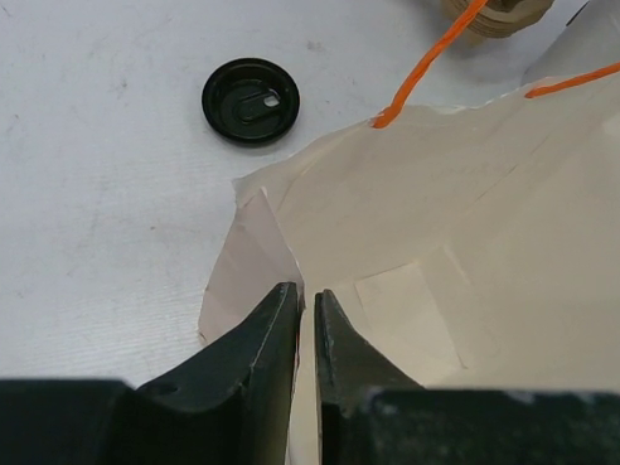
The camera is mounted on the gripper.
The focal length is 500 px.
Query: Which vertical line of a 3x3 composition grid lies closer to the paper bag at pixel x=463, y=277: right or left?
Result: right
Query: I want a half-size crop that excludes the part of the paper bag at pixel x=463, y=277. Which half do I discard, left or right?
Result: right
